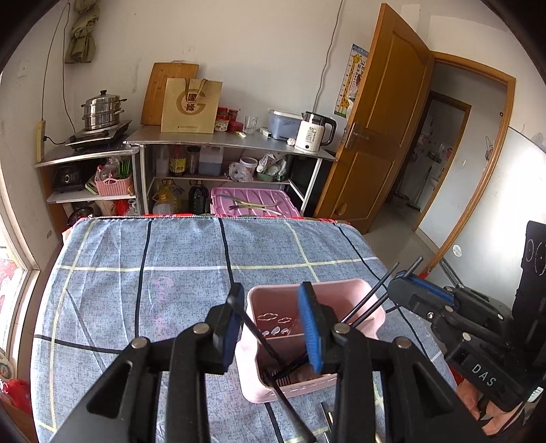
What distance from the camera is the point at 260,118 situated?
131.1cm

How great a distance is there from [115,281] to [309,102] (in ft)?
5.23

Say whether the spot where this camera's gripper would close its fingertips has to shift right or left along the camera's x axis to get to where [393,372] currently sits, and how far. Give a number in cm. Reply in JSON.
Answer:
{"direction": "right", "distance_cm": 4.5}

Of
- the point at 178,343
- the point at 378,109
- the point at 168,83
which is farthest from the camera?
the point at 378,109

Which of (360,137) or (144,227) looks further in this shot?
(360,137)

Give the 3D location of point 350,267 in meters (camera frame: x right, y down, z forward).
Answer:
(0.187, 0.076, 0.456)

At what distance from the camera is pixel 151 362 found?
6.0cm

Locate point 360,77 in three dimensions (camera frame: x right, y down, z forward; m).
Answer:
(0.610, -1.058, 1.020)

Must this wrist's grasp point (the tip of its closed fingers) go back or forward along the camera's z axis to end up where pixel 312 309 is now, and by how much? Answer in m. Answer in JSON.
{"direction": "back", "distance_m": 0.038}

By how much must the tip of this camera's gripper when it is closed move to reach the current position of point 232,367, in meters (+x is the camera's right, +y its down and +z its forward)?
(-0.051, 0.145, 0.108)

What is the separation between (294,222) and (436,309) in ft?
1.47

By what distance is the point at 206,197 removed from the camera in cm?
142.5

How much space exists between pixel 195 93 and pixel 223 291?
3.448ft

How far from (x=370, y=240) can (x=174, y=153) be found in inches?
73.79

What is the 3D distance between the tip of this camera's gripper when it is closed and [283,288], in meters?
0.08

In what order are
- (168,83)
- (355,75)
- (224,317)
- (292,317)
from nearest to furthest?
(224,317)
(292,317)
(168,83)
(355,75)

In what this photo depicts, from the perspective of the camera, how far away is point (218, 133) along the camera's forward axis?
3.687ft

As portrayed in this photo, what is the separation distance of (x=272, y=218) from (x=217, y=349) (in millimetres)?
464

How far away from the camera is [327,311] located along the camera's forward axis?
0.09 m

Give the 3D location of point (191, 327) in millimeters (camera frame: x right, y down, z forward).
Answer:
(-32, 39, 76)

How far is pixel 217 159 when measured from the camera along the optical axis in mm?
1290

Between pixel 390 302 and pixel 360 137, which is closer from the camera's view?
pixel 390 302

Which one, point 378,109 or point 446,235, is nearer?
point 378,109

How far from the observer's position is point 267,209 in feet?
4.22

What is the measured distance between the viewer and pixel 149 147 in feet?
3.15

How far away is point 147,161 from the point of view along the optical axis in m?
0.97

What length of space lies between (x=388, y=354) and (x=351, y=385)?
2.7cm
